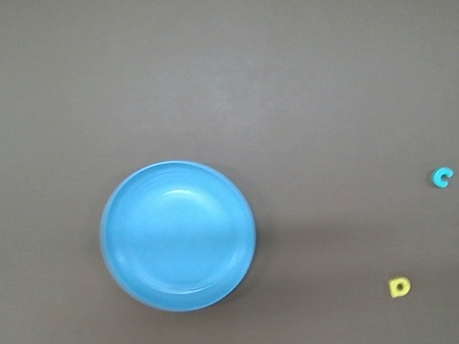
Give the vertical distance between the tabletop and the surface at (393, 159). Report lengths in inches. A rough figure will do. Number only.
0
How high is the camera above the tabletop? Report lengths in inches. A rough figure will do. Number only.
20
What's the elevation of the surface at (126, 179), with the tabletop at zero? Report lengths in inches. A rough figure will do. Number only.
1
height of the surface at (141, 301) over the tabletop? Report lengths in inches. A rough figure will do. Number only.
1
